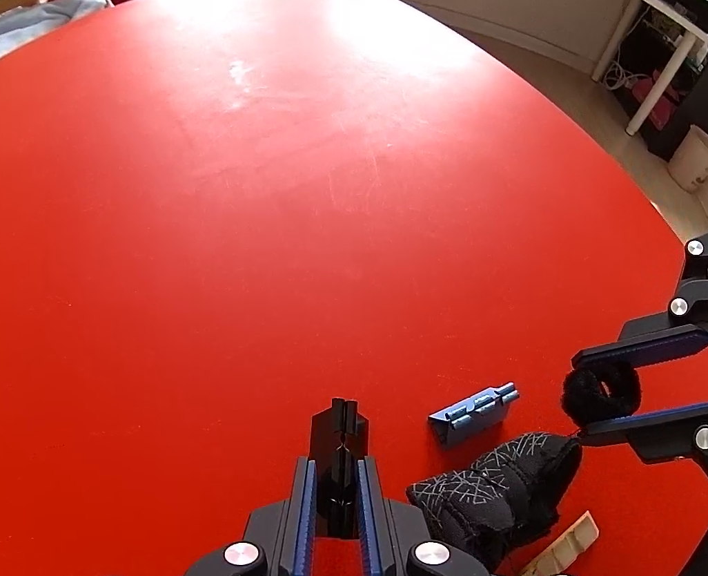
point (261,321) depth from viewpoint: 17.5 cm
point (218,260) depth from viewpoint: 18.9 cm
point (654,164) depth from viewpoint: 132.3 cm
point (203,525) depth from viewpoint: 12.6 cm
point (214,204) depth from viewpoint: 20.9 cm
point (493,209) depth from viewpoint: 23.5 cm
